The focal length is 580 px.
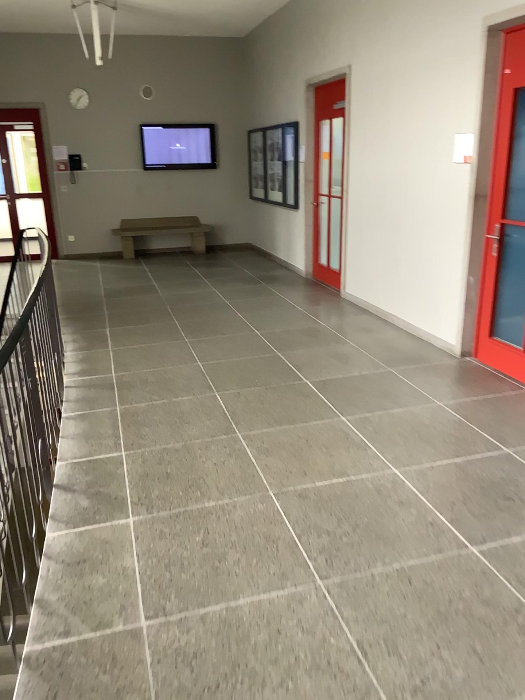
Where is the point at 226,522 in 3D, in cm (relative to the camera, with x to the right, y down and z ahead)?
(-16, 83, 269)

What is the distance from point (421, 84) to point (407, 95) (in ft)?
0.62

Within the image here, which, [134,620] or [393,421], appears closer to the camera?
[134,620]

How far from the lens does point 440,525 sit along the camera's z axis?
8.63 feet

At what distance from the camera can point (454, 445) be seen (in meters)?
3.34

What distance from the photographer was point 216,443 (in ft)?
11.3

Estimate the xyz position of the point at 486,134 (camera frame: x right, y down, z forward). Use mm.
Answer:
(1591, -1471, 4113)

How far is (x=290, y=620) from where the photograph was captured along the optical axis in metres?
2.12

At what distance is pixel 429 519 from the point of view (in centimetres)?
267

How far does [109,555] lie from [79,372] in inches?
95.2

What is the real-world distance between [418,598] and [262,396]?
207 cm

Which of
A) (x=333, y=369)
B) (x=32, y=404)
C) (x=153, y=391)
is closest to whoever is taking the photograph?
(x=32, y=404)

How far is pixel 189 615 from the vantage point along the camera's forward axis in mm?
2156

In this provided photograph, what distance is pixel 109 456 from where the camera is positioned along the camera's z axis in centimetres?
332

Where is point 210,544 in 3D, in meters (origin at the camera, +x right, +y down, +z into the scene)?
(-0.22, 0.88, 2.54)

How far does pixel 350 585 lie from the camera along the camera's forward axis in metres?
2.28

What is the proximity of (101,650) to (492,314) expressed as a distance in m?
3.54

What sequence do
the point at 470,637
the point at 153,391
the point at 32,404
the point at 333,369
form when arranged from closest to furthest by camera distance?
1. the point at 470,637
2. the point at 32,404
3. the point at 153,391
4. the point at 333,369

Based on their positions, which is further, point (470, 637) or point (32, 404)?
point (32, 404)

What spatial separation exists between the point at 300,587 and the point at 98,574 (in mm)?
824

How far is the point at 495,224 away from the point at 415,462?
6.60 ft

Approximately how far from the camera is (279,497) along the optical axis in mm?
2875
